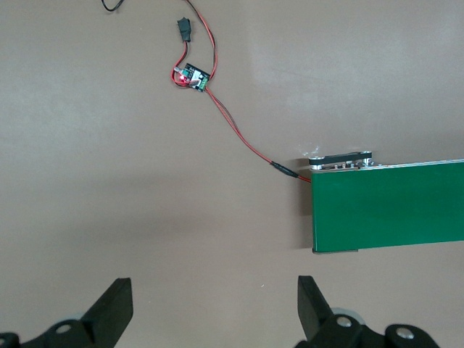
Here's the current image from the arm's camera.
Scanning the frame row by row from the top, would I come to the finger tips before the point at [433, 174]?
no

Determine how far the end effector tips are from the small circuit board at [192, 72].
43.7 centimetres

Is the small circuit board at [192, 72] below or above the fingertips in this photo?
above

